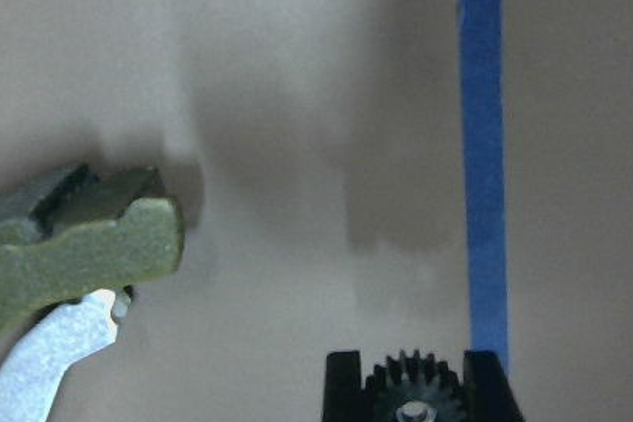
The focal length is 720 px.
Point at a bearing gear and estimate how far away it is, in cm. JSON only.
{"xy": [411, 391], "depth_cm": 14.9}
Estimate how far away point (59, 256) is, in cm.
16.4
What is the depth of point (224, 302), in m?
0.192
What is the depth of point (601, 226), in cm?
18.4
